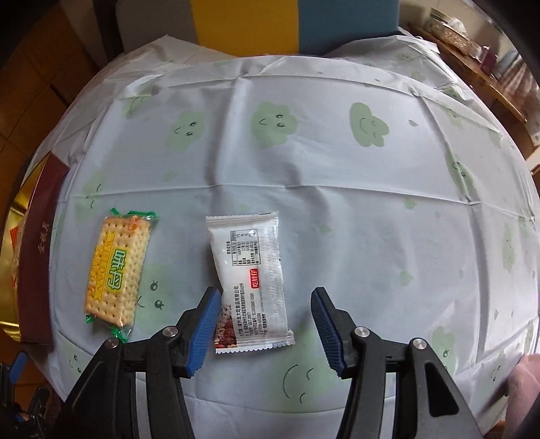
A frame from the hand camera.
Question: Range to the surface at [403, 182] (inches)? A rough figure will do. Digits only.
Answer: 6

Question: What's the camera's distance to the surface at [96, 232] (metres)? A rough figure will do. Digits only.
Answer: 0.16

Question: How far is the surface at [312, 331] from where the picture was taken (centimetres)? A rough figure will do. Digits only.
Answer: 12

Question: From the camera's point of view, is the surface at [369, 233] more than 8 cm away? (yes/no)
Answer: yes

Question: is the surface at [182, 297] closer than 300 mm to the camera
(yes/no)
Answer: yes

